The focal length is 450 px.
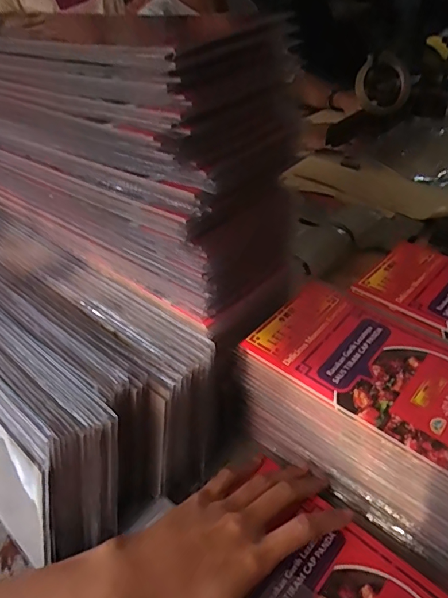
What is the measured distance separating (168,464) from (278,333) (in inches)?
5.46

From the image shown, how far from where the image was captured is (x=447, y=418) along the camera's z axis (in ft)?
1.035

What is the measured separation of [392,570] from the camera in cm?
30.5

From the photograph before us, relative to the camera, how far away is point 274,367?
36.0 centimetres

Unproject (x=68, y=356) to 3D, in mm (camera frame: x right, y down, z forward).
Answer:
(-121, 45, 350)

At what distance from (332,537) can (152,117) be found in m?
0.309

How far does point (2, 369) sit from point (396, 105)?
2.390ft

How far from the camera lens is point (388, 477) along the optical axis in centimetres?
31.5

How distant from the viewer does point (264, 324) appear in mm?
392

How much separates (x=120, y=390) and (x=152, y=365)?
2.8cm

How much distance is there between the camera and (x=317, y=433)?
1.136ft

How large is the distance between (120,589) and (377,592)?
165 millimetres

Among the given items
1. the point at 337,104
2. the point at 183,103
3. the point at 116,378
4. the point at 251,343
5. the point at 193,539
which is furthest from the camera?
the point at 337,104

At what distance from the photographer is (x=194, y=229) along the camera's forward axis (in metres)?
0.314

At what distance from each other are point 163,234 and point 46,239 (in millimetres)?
216

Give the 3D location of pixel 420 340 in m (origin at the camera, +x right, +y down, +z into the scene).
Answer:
(0.162, 0.034, 0.373)

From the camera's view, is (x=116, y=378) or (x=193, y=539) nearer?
(x=193, y=539)

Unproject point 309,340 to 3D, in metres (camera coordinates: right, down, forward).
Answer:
(0.071, 0.034, 0.377)

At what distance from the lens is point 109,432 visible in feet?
0.995

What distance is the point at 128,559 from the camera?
28.6 cm

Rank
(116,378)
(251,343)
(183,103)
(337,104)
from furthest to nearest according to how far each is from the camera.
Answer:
(337,104)
(251,343)
(116,378)
(183,103)

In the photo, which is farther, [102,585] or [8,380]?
[8,380]

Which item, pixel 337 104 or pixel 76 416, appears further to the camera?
pixel 337 104
